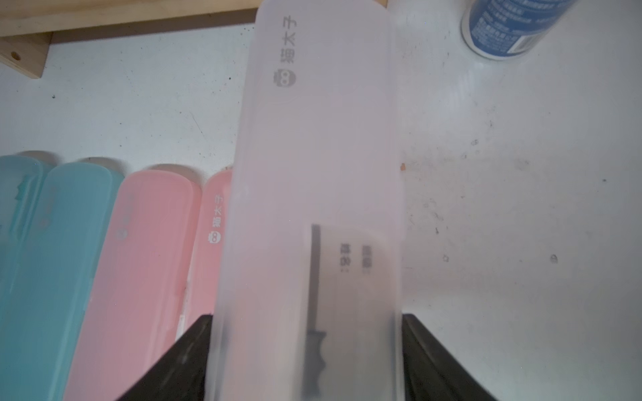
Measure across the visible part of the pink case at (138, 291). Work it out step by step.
True span ≈ 8.4 cm
Opposite edges: (94, 280), (182, 303)
Span in pixels = sqrt((182 - 94)^2 + (303 - 280)^2) = 91 px
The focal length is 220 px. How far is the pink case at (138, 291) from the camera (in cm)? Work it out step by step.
Distance from the camera = focal length * true span / span in pixels = 220 * 8.4 / 91 = 20.3 cm
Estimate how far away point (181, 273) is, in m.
0.198
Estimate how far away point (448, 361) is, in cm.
6.1
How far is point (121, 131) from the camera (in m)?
0.237
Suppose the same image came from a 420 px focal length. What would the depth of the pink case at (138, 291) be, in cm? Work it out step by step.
Distance from the camera = focal length * true span / span in pixels = 420 * 8.4 / 91 = 38.8 cm
